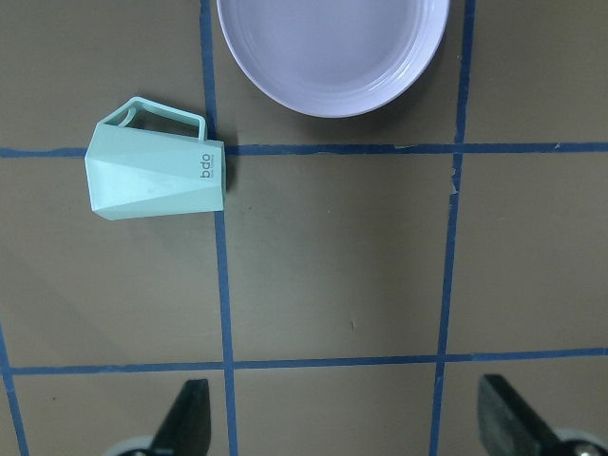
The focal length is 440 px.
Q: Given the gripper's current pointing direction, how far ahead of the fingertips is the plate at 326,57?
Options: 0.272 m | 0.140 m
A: 0.272 m
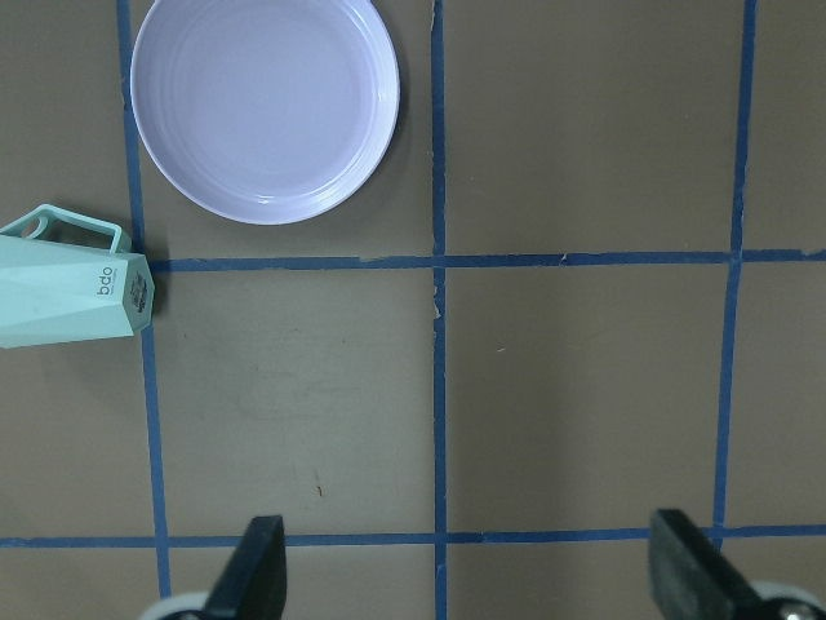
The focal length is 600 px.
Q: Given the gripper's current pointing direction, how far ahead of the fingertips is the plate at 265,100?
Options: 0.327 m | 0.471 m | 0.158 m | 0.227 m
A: 0.327 m
